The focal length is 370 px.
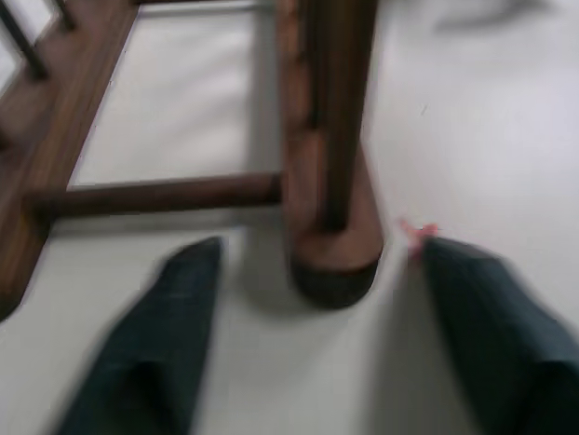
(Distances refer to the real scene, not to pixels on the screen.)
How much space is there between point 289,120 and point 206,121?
4.0 centimetres

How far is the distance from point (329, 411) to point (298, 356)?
0.044ft

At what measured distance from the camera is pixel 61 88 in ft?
0.446

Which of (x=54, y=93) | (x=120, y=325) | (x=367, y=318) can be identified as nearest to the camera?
(x=120, y=325)

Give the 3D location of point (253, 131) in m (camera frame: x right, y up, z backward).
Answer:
(-0.013, 0.031, -0.133)

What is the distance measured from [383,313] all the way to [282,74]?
0.299ft

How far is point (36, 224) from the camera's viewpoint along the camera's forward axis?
0.108m

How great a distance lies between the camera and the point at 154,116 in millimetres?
142

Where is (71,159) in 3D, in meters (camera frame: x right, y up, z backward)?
(-0.075, 0.020, -0.125)

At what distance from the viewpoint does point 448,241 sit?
9.8 centimetres

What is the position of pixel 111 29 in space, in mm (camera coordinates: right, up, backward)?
(-81, 86, -165)

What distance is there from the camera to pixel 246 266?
0.328 feet

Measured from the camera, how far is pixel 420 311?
92mm

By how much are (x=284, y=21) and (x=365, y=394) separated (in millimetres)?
149

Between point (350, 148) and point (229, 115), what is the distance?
0.264 feet

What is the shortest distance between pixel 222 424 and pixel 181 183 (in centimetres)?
6.6

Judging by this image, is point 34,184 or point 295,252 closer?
point 295,252

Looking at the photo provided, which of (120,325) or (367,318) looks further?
(367,318)

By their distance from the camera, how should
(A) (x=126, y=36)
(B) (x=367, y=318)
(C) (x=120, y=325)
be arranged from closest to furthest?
1. (C) (x=120, y=325)
2. (B) (x=367, y=318)
3. (A) (x=126, y=36)

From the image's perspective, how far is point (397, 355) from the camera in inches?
3.34

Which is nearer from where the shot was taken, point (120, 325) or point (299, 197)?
point (120, 325)

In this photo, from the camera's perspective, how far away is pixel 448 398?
0.079m

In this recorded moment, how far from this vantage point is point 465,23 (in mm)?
177
